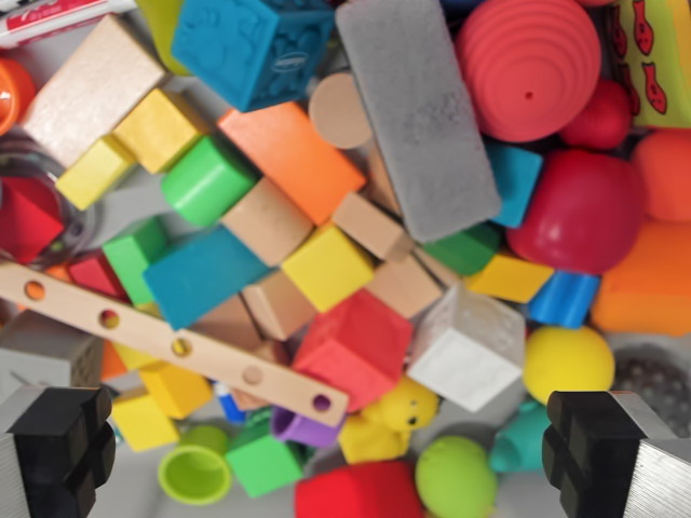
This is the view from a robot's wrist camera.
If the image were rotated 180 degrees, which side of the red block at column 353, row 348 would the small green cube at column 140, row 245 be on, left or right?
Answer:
right
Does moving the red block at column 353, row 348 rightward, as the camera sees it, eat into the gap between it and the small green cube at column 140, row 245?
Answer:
no
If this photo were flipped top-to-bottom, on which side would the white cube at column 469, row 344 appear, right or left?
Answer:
right
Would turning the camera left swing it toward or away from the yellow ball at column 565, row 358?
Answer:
away from
